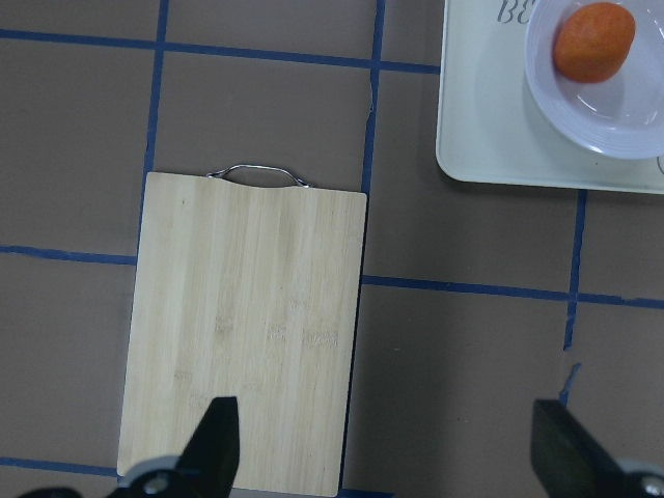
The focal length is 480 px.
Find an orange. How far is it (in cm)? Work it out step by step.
Location: (593, 42)
Opposite edges: (560, 29), (627, 54)
Size in pixels = √((627 − 560)² + (54 − 29)²) = 72 px
True size ≈ 7.0 cm
Depth = focal length × true size / size in pixels = 480 × 7.0 / 72 = 46.7 cm
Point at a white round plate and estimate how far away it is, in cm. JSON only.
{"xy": [614, 116], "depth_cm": 53.4}
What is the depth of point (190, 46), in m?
0.53
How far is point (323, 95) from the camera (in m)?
0.53
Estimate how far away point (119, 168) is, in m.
0.53
